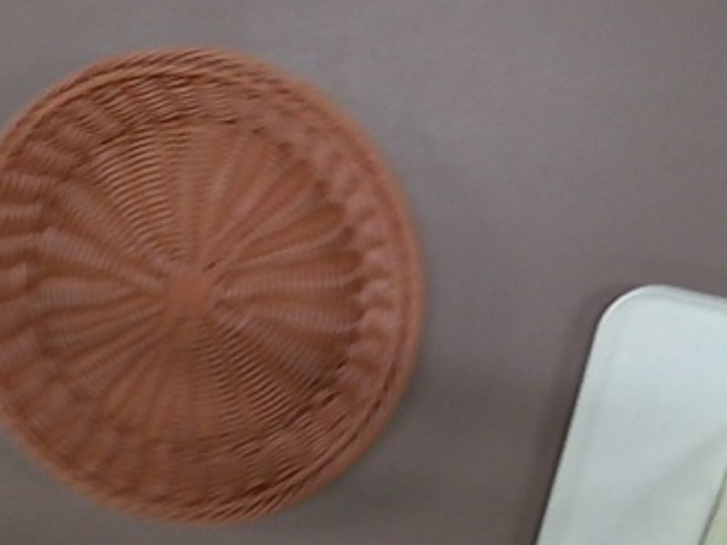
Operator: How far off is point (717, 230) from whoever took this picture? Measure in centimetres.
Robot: Somewhere near 56 cm.
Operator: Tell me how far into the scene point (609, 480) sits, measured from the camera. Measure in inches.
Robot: Point (609, 480) sits about 23 in away.
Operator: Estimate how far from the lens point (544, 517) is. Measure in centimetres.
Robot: Somewhere near 58 cm.
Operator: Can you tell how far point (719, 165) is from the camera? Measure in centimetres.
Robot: The depth is 56 cm.
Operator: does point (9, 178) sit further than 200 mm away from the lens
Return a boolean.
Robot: true
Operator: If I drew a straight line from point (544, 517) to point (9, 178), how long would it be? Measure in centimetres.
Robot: Approximately 41 cm.
